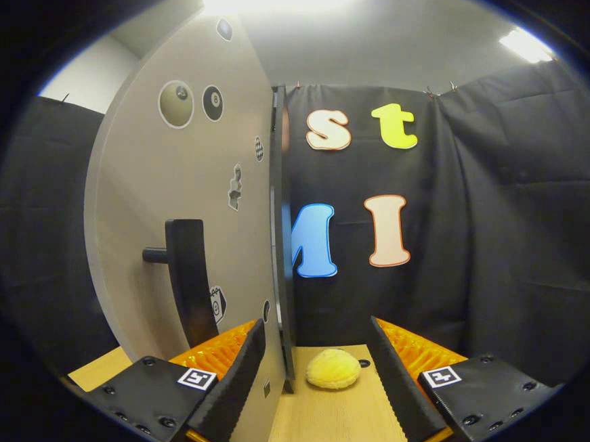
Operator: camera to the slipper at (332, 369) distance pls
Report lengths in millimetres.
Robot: 490
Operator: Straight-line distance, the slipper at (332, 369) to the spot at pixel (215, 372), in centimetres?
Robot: 59.5
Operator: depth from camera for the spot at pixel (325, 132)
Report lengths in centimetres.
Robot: 83.9
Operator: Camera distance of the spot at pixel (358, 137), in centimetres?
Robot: 82.1
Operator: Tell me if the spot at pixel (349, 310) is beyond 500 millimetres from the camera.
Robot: yes
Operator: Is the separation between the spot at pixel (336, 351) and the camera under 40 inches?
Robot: yes
